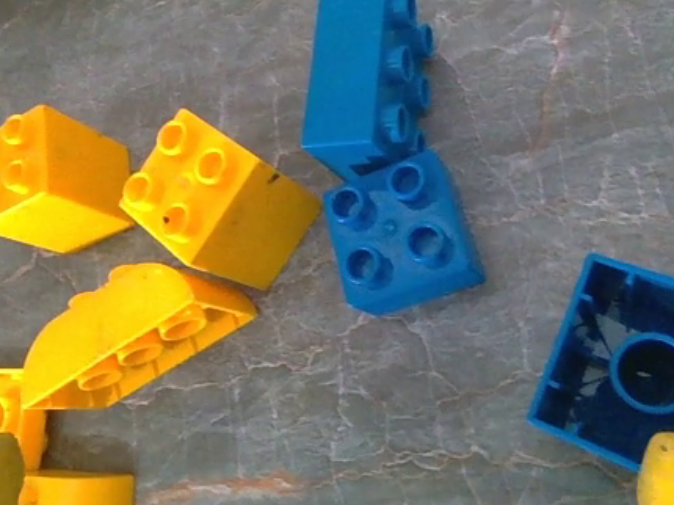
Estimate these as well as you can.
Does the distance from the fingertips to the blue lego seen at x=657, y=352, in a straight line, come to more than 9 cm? no
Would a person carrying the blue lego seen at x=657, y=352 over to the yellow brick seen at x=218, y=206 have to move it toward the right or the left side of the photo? left
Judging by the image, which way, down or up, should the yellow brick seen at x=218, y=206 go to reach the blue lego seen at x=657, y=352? down
